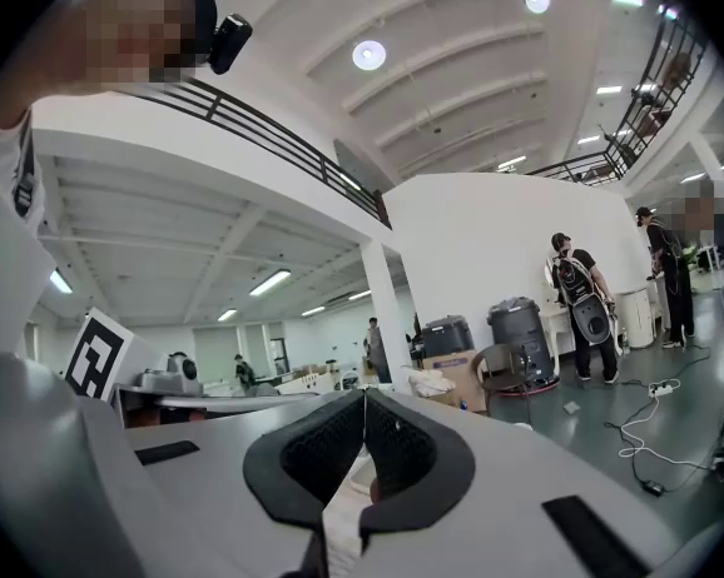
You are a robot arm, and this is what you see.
[INFO] camera-to-spot at pixel (302, 148) distance: 2.14m
[INFO] the spot at pixel (259, 287) range from camera: 2.88m
[INFO] Euclidean the spot at pixel (447, 269)–the spot at pixel (302, 148): 2.67m
